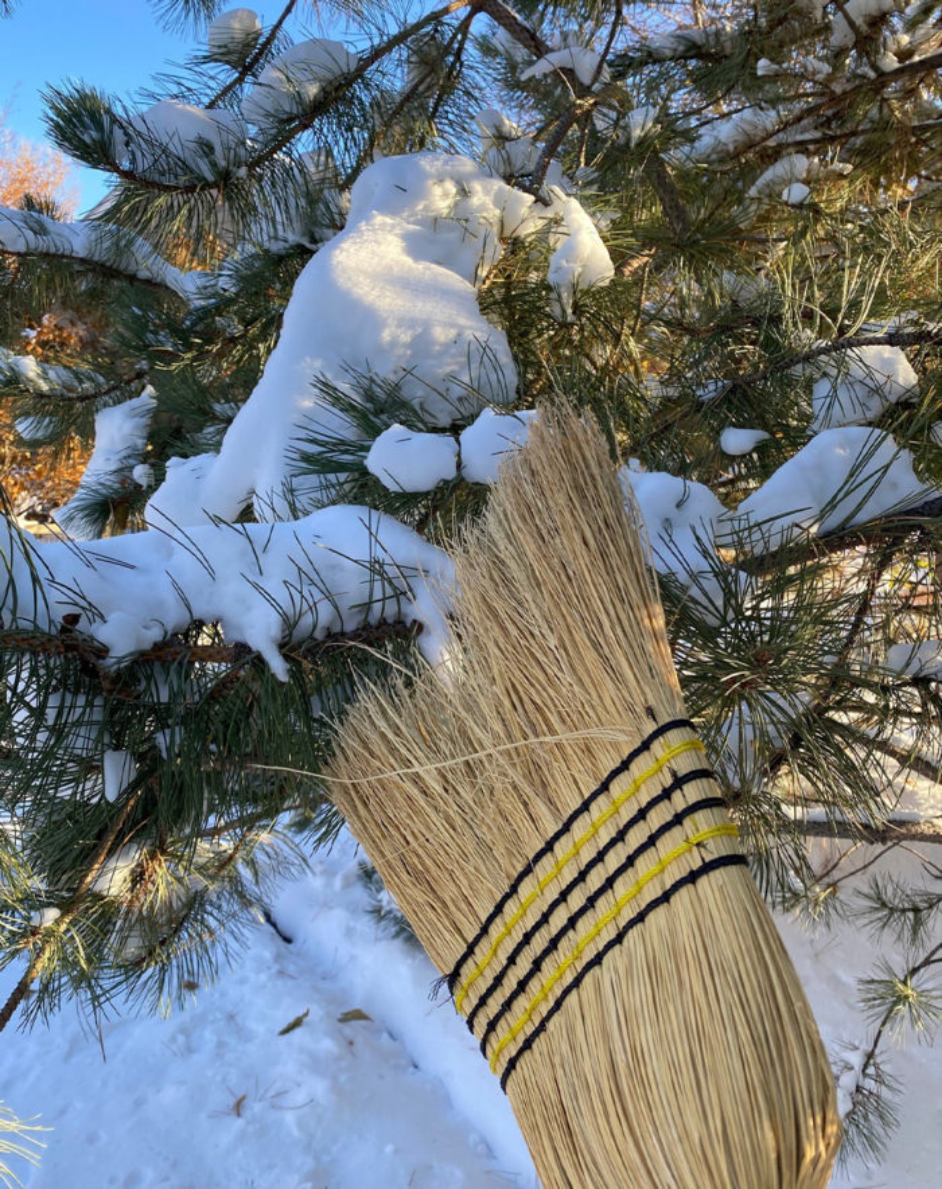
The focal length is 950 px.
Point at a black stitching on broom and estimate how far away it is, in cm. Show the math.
Location: (560, 834)
Endpoints: (447, 982), (673, 718)
Span in pixels = √((673 - 447)² + (982 - 718)²) = 348 px
Physical span ≈ 23.1 cm
Depth = focal length × physical span / span in pixels = 950 × 23.1 / 348 = 63.1 cm
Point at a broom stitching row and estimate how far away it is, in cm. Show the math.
Location: (571, 856)
Endpoints: (455, 1004), (695, 737)
Span in pixels = √((695 - 455)² + (1004 - 737)²) = 359 px
Physical span ≈ 23.6 cm
Depth = focal length × physical span / span in pixels = 950 × 23.6 / 359 = 62.5 cm
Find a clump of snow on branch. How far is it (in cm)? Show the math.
Location: (392, 319)
Endpoints: (198, 505), (561, 194)
Span in pixels = √((561 - 198)² + (505 - 194)²) = 478 px
Physical span ≈ 53.4 cm
Depth = focal length × physical span / span in pixels = 950 × 53.4 / 478 = 106.1 cm
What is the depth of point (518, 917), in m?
0.662
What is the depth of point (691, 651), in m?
0.734
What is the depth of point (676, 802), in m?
0.611
